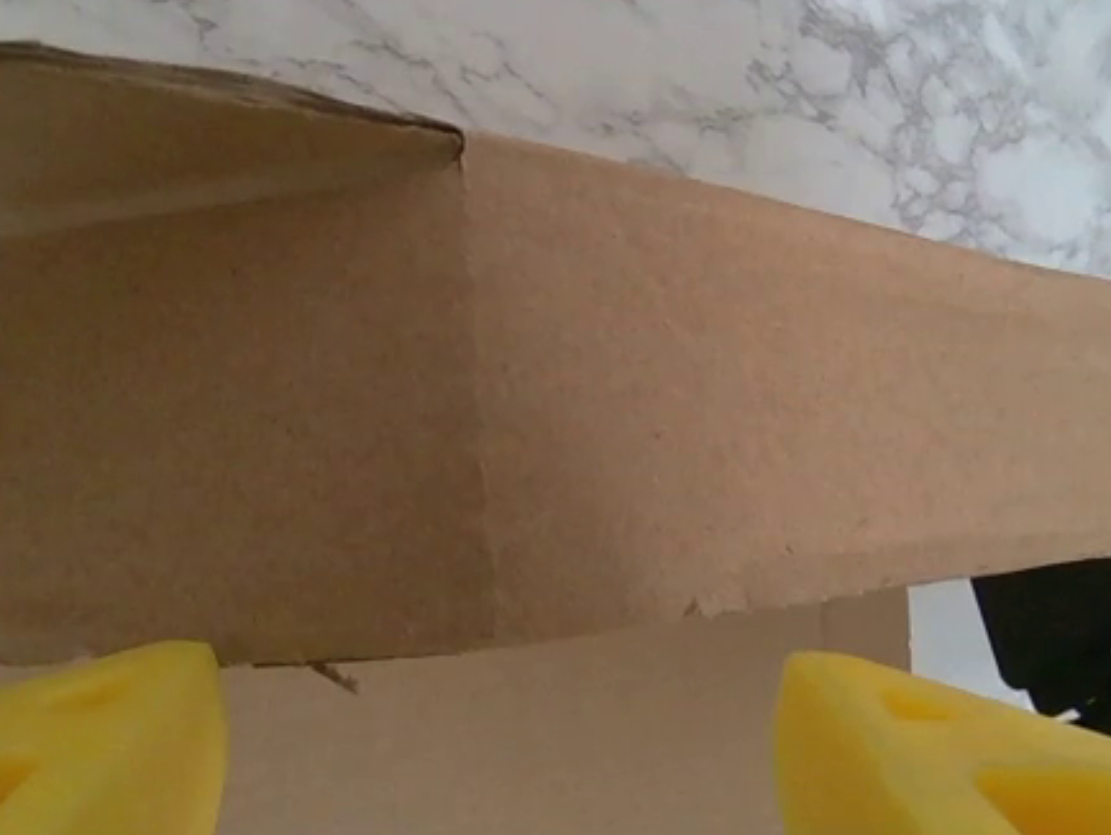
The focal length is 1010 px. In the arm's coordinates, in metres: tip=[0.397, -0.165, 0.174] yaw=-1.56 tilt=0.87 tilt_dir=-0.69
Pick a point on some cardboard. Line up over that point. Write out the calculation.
Cardboard: at (533, 826)
Spot straight below the gripper: (73, 580)
Offset right in the image ≈ 0.130 m
Offset up in the image ≈ -0.075 m
Image right, in the arm's axes = (cos(yaw), sin(yaw)) = (cos(-1.56), sin(-1.56)) = (0.011, -1.000)
Image up, in the arm's axes = (-sin(yaw), cos(yaw)) = (1.000, 0.011)
Move = offset right * image right + offset up * image up = 0.130 * (0.011, -1.000) + (-0.075) * (1.000, 0.011) = (-0.074, -0.131) m
Goal = tip + move = (0.397, -0.165) + (-0.074, -0.131) = (0.323, -0.296) m
Distance to move = sqrt((-0.074)^2 + (-0.131)^2) = 0.150 m
Lined up before the move (within 0.02 m)? 0.150 >= 0.02, so no
